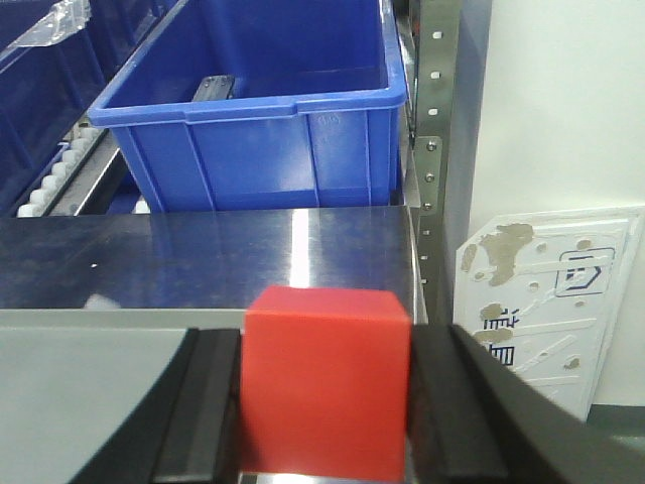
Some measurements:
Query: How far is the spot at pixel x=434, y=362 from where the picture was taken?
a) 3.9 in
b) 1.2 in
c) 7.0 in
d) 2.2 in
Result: a
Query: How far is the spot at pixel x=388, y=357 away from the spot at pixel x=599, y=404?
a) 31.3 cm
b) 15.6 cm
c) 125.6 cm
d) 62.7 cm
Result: c
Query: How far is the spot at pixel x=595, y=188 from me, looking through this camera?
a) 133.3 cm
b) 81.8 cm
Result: b
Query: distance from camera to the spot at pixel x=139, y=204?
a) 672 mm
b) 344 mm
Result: a
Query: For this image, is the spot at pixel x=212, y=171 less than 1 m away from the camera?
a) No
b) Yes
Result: b
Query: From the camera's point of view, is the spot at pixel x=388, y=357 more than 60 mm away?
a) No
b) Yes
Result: b
